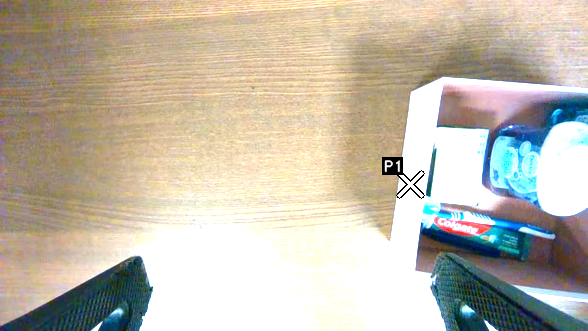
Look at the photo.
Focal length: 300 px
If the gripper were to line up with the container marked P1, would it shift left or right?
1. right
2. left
1
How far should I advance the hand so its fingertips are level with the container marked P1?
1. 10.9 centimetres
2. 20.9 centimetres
2
